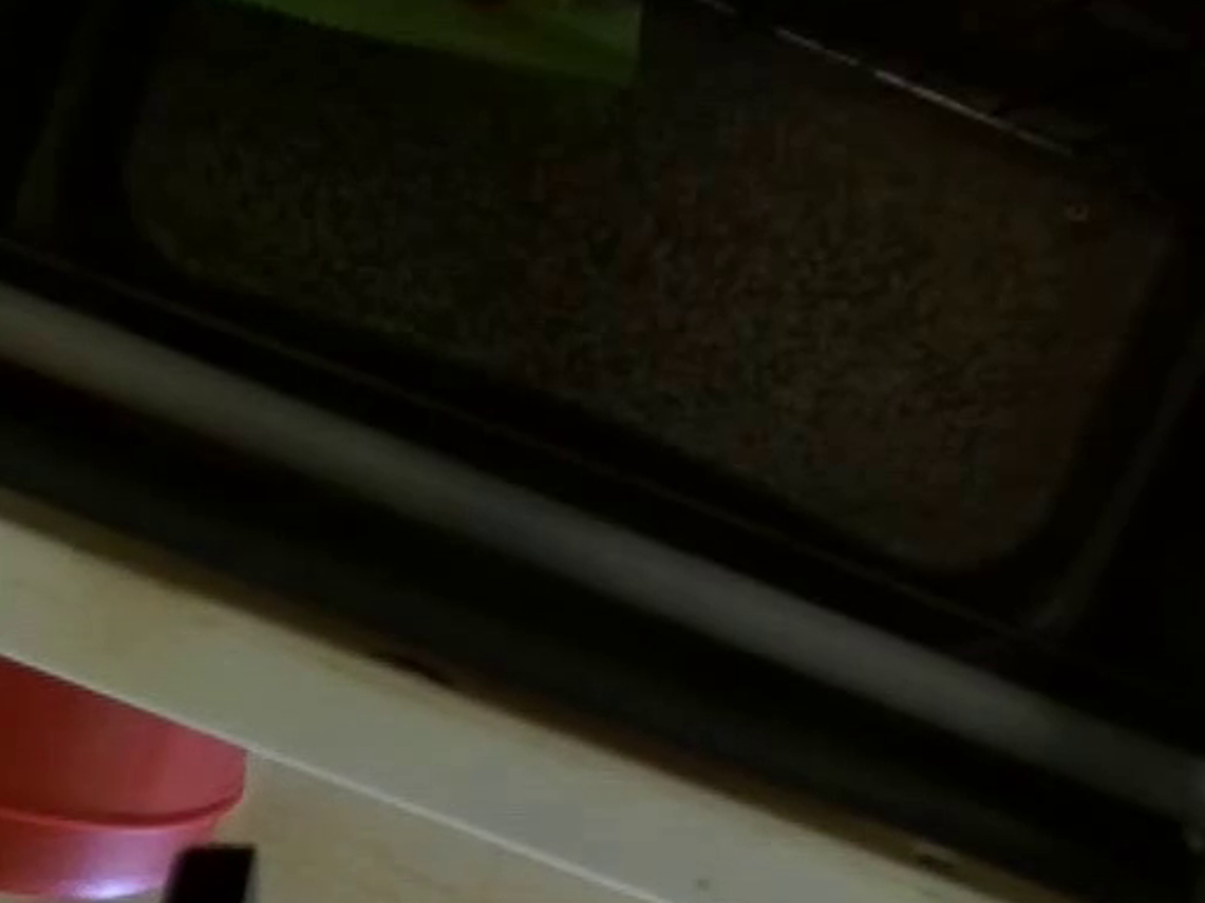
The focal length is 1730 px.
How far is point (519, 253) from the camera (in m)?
0.40
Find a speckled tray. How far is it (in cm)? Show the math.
Pixel: (734, 251)
Edges: (169, 30), (1098, 404)
Apparent span = √((1098 − 169)² + (404 − 30)²) = 1001 px
True span ≈ 22.9 cm
Distance from the camera = focal length × true span ÷ apparent span = 1730 × 22.9 ÷ 1001 = 39.6 cm
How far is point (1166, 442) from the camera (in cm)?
39.6
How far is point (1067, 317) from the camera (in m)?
0.40
